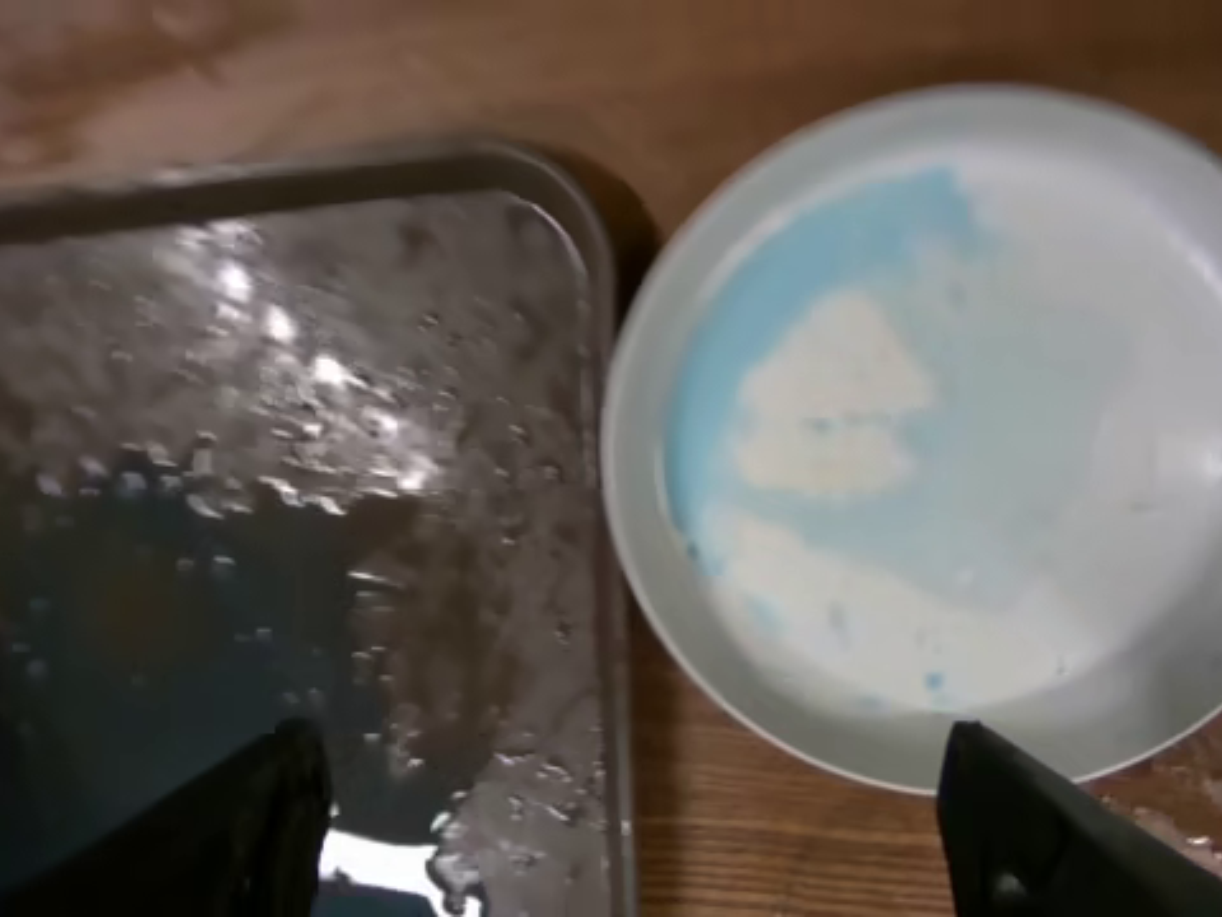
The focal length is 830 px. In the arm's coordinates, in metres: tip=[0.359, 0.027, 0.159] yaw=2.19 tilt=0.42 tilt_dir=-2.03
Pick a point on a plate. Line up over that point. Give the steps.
Plate: pixel (983, 411)
Spot straight below the gripper: (745, 540)
Offset right in the picture ≈ 0.068 m
Offset up in the picture ≈ 0.040 m
Picture right, in the arm's axes = (cos(yaw), sin(yaw)) = (cos(2.19), sin(2.19)) = (-0.580, 0.814)
Picture up, in the arm's axes = (-sin(yaw), cos(yaw)) = (-0.814, -0.580)
Move = offset right × picture right + offset up × picture up = 0.068 × (-0.580, 0.814) + 0.040 × (-0.814, -0.580) = (-0.072, 0.032) m
Goal = tip + move = (0.359, 0.027) + (-0.072, 0.032) = (0.287, 0.059) m
Length of the move = √((-0.072)² + 0.032²) = 0.079 m
Lined up before moving (within 0.02 m)? 0.079 ≥ 0.02, so no
